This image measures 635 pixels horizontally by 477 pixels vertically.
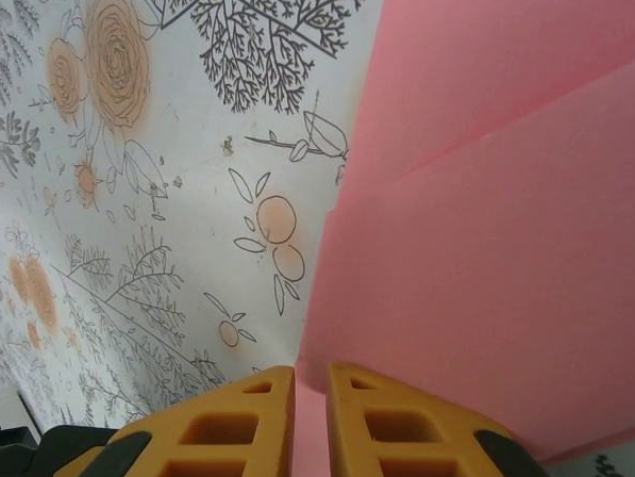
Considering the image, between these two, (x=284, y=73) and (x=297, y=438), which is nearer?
(x=284, y=73)

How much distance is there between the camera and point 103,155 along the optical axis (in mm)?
145

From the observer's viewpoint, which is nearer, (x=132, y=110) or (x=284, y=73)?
(x=284, y=73)

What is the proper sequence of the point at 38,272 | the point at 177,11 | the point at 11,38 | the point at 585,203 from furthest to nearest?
1. the point at 38,272
2. the point at 11,38
3. the point at 177,11
4. the point at 585,203

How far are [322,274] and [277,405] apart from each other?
28mm

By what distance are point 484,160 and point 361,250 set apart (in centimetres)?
2.7

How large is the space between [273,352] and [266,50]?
71 millimetres

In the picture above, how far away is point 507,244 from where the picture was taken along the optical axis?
60 mm

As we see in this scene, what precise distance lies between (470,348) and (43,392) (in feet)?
1.09

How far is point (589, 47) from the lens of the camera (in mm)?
51

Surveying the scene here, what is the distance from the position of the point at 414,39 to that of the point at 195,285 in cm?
9.1

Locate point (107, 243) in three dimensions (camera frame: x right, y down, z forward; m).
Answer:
(-0.081, 0.002, 0.159)

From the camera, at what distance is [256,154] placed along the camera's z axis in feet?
0.31

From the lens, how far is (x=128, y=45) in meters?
0.12

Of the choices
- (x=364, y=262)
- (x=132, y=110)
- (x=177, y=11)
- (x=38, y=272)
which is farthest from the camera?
(x=38, y=272)

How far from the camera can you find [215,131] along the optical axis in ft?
0.33

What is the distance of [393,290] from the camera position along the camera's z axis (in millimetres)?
75

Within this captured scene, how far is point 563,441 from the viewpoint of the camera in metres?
0.06

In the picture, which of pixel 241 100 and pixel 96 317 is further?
pixel 96 317

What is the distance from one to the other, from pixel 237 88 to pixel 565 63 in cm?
6.5

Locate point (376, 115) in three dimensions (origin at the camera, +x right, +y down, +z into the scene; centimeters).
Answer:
(1.0, -2.1, 7.2)

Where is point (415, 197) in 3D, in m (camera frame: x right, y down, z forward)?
(0.016, -0.007, 0.068)

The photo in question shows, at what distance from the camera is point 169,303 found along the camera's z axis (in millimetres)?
138
